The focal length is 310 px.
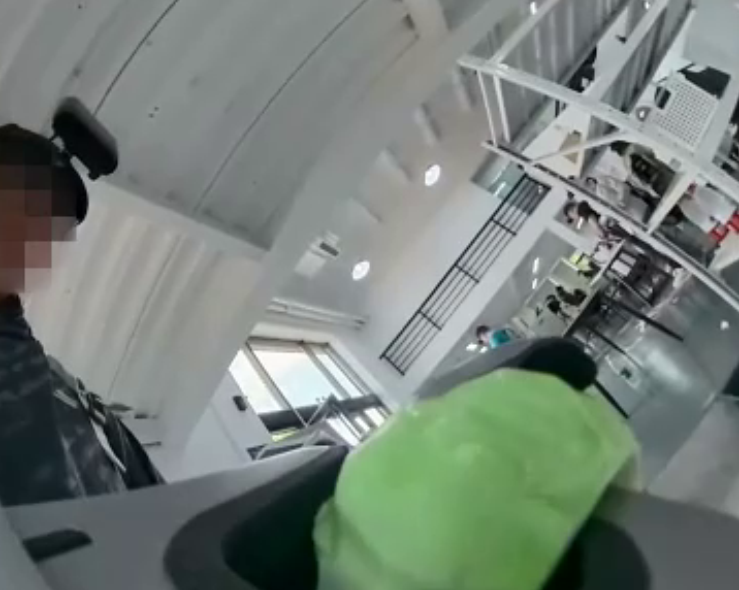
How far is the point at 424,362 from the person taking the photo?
684.6 cm

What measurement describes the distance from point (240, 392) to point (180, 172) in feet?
9.754

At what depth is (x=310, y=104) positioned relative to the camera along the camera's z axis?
1.818 metres

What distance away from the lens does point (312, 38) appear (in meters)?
1.536

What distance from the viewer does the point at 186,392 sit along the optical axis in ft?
7.743

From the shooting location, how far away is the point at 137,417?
2.409 meters

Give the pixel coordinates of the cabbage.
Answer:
[465, 531]

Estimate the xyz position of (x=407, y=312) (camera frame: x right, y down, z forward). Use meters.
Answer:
(0.860, 0.398, 6.994)

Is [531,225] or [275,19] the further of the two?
[531,225]

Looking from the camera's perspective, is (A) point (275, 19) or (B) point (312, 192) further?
(B) point (312, 192)

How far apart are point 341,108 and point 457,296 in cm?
518.9

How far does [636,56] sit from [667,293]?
2.805 m

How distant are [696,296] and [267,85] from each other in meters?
3.491

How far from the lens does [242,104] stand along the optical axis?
61.71 inches

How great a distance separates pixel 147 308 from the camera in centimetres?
191.4

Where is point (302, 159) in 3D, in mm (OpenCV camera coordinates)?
(-472, -925, 2047)

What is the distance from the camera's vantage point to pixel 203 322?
90.92 inches

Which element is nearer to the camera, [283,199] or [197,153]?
[197,153]
